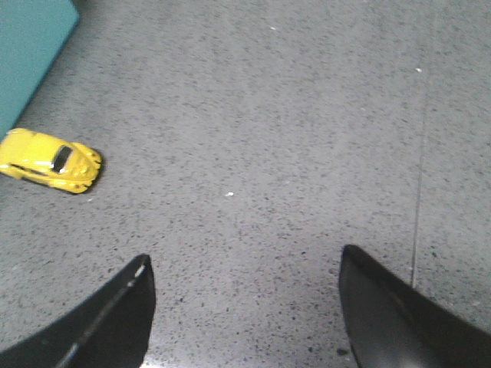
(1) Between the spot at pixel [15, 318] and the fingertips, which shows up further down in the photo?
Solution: the spot at pixel [15, 318]
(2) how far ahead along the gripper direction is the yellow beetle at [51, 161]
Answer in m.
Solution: 0.216 m
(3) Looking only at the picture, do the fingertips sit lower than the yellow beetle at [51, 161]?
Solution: yes
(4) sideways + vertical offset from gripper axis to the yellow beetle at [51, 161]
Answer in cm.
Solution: left 17.1 cm / down 3.4 cm
